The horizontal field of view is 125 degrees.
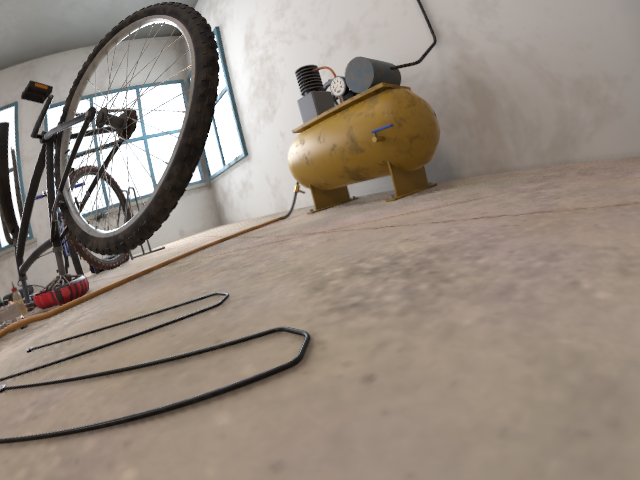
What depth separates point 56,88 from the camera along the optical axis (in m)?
2.049

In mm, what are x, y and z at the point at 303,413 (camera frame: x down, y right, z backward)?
(79, -8, -118)

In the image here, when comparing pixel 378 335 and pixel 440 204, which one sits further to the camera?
pixel 440 204

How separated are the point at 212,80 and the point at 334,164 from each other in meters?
0.670

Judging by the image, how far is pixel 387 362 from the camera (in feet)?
0.462

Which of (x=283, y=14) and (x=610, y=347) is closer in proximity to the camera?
(x=610, y=347)

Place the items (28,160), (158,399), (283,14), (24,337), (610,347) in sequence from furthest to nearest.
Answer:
1. (28,160)
2. (283,14)
3. (24,337)
4. (158,399)
5. (610,347)

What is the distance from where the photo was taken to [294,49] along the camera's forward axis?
160.3 centimetres

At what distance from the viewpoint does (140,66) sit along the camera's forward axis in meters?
2.686

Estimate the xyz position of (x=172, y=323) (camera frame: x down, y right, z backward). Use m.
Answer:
(0.091, -0.160, -0.282)

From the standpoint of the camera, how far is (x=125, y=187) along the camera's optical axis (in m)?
2.682

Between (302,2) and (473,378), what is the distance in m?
2.020

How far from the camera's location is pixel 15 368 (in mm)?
206

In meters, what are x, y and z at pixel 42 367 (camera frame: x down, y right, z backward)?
(0.145, -0.316, -0.203)

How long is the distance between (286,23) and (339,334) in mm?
2053

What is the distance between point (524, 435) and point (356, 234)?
1.493 ft

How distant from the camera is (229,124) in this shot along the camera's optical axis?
2523mm

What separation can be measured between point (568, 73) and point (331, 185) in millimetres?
1063

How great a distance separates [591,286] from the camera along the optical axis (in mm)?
127

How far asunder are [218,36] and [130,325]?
288.0cm

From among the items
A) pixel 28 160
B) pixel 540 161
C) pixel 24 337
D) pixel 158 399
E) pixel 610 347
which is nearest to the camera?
pixel 610 347

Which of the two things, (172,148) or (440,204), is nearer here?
(440,204)

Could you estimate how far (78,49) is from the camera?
213.5cm
